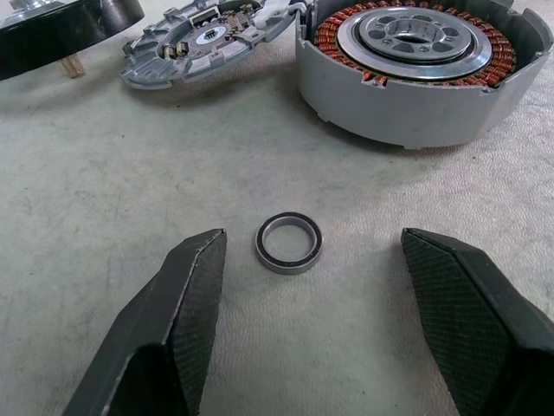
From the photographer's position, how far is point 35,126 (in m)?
0.144

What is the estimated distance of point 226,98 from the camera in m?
0.150

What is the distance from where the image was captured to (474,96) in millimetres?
102

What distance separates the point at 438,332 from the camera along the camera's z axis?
83mm

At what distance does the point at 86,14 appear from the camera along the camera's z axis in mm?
126

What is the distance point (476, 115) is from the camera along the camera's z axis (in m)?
0.109

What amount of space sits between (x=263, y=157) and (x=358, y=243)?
0.048 metres

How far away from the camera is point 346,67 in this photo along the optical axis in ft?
0.358

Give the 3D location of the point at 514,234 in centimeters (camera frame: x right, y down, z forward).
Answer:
(7.3, 0.7, 10.3)

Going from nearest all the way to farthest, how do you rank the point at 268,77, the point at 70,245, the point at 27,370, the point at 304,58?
the point at 27,370 < the point at 70,245 < the point at 304,58 < the point at 268,77

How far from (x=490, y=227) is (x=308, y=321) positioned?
0.064 m

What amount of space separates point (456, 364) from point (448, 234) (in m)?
0.041

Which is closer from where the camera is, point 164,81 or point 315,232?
point 315,232

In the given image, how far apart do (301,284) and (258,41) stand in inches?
3.76

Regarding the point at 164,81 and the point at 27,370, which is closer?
the point at 27,370

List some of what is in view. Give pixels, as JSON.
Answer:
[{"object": "small ring", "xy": [290, 243]}]

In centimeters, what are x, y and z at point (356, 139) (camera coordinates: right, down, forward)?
(3.0, -2.7, 13.0)

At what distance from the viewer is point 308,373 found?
82mm
